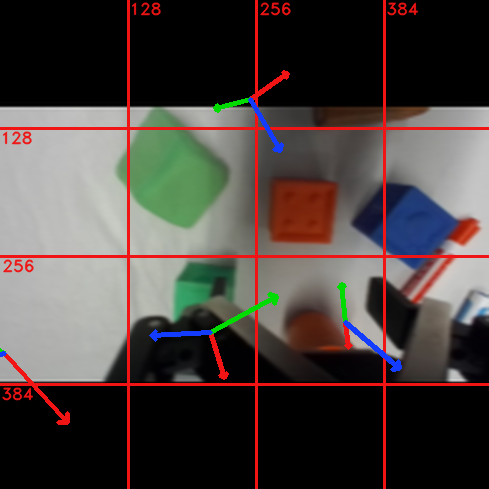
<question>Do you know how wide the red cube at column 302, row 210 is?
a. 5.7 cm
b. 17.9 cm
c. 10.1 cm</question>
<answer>a.</answer>
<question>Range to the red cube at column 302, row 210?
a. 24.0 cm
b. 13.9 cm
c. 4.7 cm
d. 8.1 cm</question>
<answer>a.</answer>
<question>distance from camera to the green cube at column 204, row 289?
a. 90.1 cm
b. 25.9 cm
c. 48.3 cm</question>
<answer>b.</answer>
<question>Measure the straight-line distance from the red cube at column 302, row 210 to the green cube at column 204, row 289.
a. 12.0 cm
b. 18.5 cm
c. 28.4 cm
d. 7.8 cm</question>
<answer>a.</answer>
